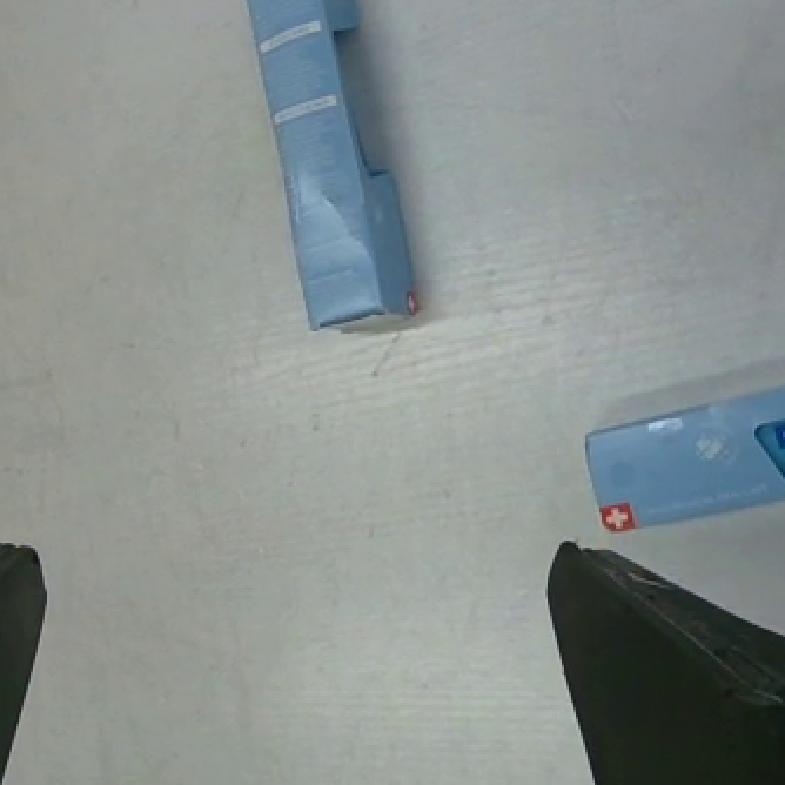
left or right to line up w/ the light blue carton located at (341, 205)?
Hmm, right.
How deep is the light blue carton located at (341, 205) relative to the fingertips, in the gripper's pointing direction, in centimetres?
About 21.4 centimeters, forward only.
